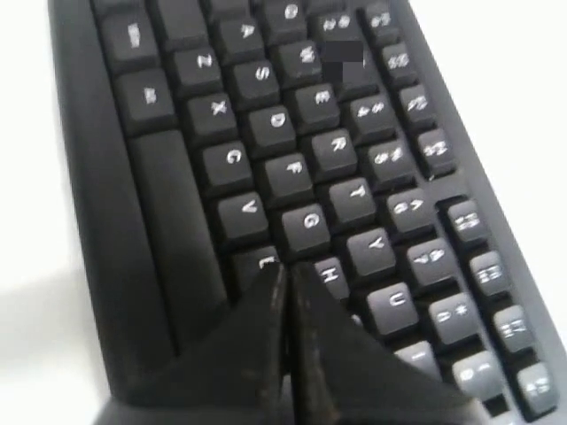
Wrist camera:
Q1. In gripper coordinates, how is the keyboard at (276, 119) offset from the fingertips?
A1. left 0 cm; up 4 cm; forward 5 cm

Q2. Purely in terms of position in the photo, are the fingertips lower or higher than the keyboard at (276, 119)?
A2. lower

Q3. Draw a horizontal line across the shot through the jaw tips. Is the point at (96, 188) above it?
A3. yes

